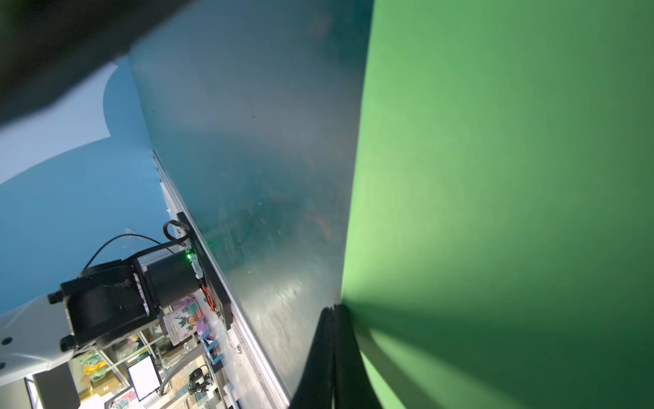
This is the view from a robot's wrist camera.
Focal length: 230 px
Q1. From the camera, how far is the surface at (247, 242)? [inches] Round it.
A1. About 6 in.

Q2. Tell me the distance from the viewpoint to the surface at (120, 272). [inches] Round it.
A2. Roughly 11 in from the viewpoint.

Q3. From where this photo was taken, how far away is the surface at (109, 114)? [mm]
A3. The surface at (109, 114) sits about 441 mm away.

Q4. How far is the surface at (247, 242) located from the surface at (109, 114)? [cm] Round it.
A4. Roughly 49 cm in a straight line.

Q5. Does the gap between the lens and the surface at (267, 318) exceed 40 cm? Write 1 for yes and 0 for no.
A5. 0

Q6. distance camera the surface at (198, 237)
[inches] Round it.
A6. About 12 in.

